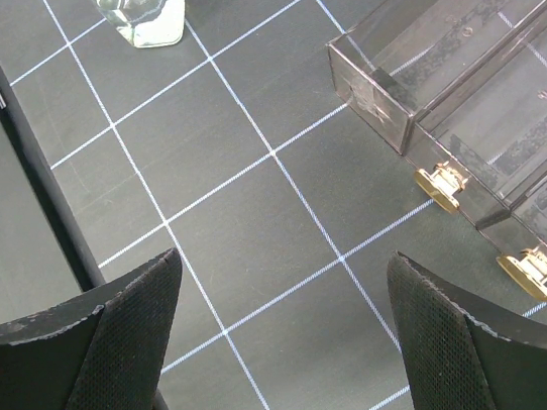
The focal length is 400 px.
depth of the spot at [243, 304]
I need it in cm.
31.2 centimeters.
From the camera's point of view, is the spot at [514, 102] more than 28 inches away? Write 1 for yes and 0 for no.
0
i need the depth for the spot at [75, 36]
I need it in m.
0.397 meters.
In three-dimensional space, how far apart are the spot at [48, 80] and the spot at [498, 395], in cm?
44.4 centimeters.
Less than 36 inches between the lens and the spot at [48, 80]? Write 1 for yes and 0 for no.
1
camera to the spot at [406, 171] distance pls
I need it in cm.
30.6 centimeters.
